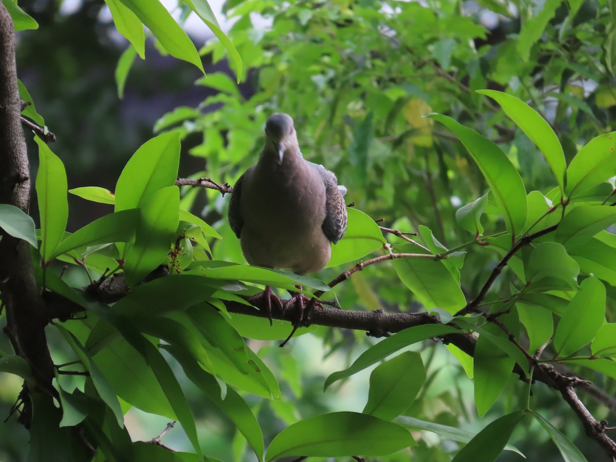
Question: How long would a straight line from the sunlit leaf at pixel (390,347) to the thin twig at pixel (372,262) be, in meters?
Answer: approximately 0.087 m

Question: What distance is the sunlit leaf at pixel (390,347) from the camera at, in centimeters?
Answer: approximately 63.3 cm

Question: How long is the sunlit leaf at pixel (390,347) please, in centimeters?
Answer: approximately 10.3 cm

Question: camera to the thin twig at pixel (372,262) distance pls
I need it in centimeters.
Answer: approximately 69.5 cm

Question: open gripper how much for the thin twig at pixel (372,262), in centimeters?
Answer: approximately 0.5 cm

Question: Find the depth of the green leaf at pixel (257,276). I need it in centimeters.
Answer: approximately 62.5 cm

